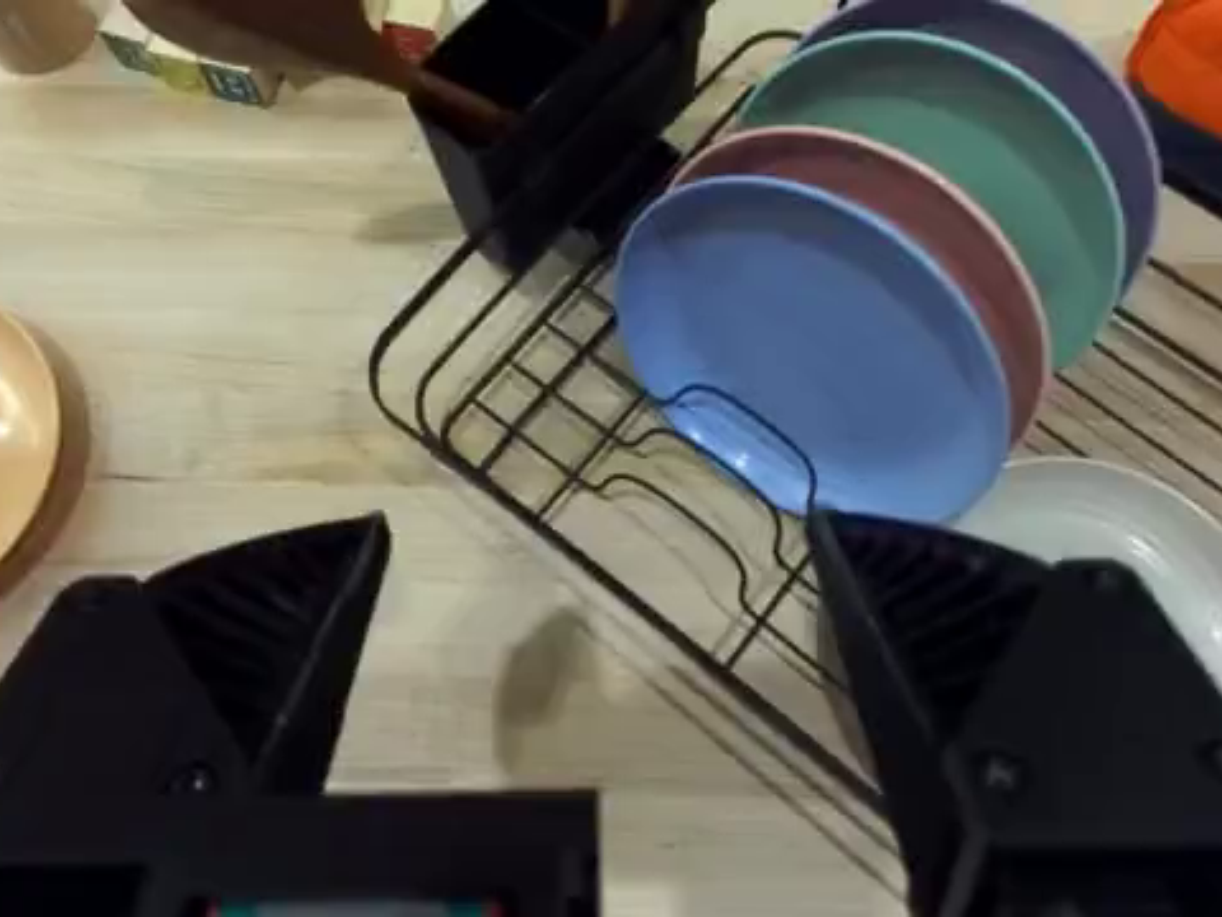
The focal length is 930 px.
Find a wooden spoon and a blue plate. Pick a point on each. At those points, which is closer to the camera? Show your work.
Wooden spoon: at (286, 36), depth ≈ 32.8 cm
Blue plate: at (790, 306), depth ≈ 38.5 cm
Compare the depths: 32.8 < 38.5
Answer: wooden spoon
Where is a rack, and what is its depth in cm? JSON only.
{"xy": [502, 380], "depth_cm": 47.6}
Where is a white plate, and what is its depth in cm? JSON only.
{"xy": [1067, 508], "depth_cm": 42.9}
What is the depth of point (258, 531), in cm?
45.2
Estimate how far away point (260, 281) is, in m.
0.495
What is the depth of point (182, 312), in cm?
49.0
